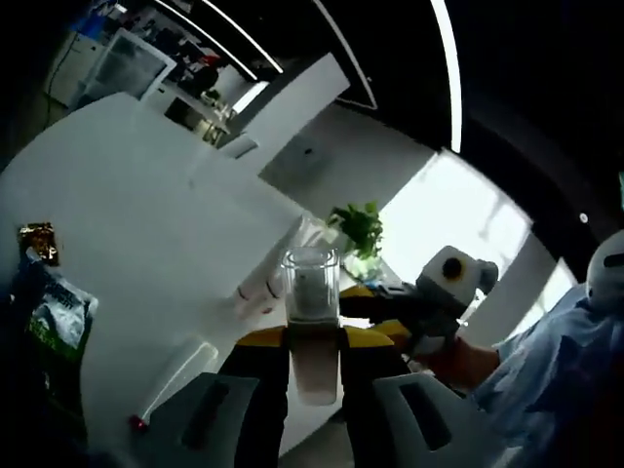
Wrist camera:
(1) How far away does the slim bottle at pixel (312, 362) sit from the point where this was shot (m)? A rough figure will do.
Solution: The depth is 0.1 m.
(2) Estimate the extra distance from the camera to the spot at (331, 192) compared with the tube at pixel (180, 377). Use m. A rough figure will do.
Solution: Roughly 2.9 m.
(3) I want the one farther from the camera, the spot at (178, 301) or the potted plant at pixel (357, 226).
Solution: I'd go with the potted plant at pixel (357, 226).
